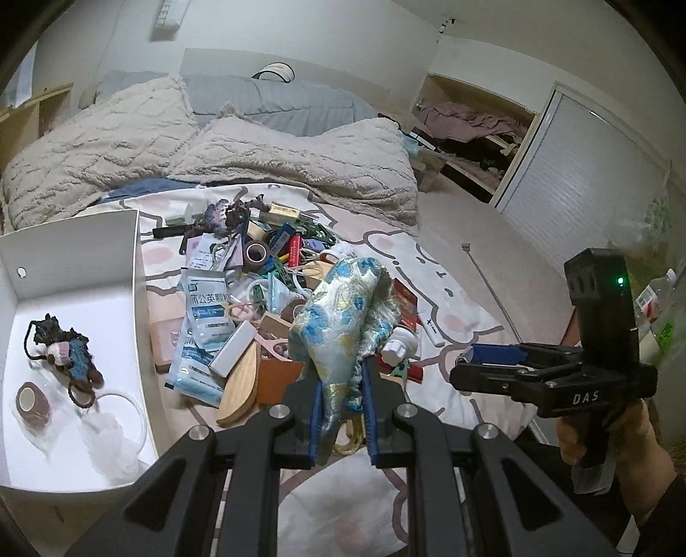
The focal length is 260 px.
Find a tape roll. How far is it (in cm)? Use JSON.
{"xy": [256, 252], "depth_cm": 37.1}
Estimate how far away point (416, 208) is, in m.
0.659
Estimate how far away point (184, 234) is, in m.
0.353
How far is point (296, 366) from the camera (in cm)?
23.8
